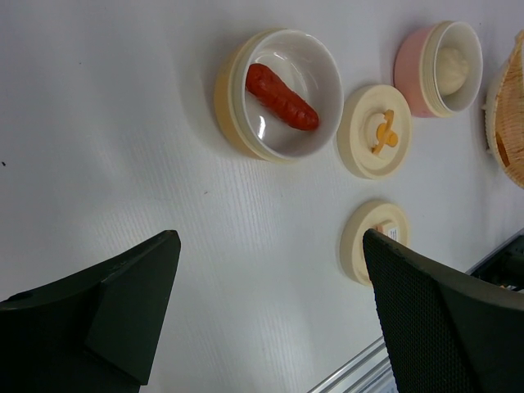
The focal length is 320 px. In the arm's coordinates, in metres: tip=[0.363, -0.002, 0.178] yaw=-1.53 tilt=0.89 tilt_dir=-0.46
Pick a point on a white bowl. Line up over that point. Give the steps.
White bowl: pixel (293, 53)
Going straight down, the gripper lands at: (178, 200)
Error right in the image ≈ 0.105 m
Error up in the image ≈ 0.135 m
Image right, in the arm's axes = (cos(yaw), sin(yaw)) = (cos(-1.53), sin(-1.53)) = (0.041, -0.999)
Image up, in the arm's axes = (-sin(yaw), cos(yaw)) = (0.999, 0.041)
Move = error right * image right + error up * image up = 0.105 * (0.041, -0.999) + 0.135 * (0.999, 0.041) = (0.139, -0.099) m
Goal = tip + move = (0.363, -0.002) + (0.139, -0.099) = (0.502, -0.101) m
Length of the move = sqrt(0.139^2 + (-0.099)^2) = 0.171 m
Lined up to begin with (within 0.02 m)? 0.171 >= 0.02, so no
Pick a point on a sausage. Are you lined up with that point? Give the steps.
Sausage: pixel (264, 83)
Going straight down, the gripper lands at: (178, 200)
Error right in the image ≈ 0.060 m
Error up in the image ≈ 0.098 m
Image right, in the arm's axes = (cos(yaw), sin(yaw)) = (cos(-1.53), sin(-1.53)) = (0.041, -0.999)
Image up, in the arm's axes = (-sin(yaw), cos(yaw)) = (0.999, 0.041)
Move = error right * image right + error up * image up = 0.060 * (0.041, -0.999) + 0.098 * (0.999, 0.041) = (0.100, -0.056) m
Goal = tip + move = (0.363, -0.002) + (0.100, -0.056) = (0.463, -0.058) m
Length of the move = sqrt(0.100^2 + (-0.056)^2) = 0.115 m
Lined up (within 0.02 m)? 0.115 >= 0.02, so no
